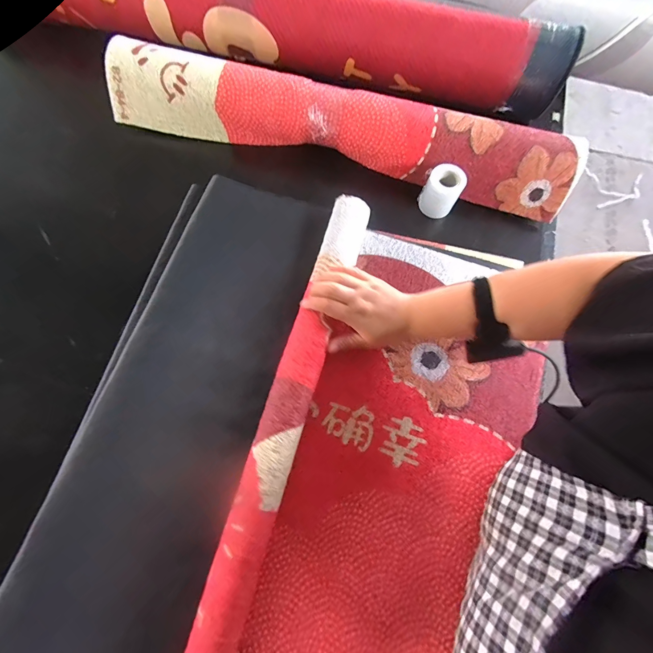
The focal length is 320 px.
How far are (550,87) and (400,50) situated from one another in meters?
0.27

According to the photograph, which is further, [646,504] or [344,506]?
[344,506]

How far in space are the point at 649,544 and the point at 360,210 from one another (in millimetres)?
447

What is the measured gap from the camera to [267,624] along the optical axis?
372mm

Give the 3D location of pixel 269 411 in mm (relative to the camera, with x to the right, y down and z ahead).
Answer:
(-72, 107, 398)

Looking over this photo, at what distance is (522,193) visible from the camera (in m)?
0.52

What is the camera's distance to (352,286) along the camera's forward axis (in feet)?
1.39

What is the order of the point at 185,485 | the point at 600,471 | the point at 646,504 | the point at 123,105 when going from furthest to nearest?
the point at 123,105 → the point at 185,485 → the point at 600,471 → the point at 646,504

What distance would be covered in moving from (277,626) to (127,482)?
247mm

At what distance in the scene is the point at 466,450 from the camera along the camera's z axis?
42.8 cm

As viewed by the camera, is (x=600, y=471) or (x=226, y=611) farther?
(x=226, y=611)

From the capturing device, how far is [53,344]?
0.49 metres

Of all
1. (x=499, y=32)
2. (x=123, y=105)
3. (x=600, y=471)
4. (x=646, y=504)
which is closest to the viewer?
(x=646, y=504)

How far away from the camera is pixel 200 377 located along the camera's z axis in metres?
0.43

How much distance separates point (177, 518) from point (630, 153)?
8.276 feet

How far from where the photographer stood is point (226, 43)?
598 millimetres

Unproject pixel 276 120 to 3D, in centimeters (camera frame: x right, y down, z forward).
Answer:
(-8.3, -34.6, 53.3)

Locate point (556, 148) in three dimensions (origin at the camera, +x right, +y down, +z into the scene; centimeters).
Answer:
(35.8, -27.7, 49.4)

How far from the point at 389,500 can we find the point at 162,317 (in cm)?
39.4

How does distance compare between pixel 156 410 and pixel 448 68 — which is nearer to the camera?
pixel 156 410

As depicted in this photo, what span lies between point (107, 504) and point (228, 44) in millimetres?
779

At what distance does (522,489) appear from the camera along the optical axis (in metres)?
0.25

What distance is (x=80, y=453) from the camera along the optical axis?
39.1 centimetres
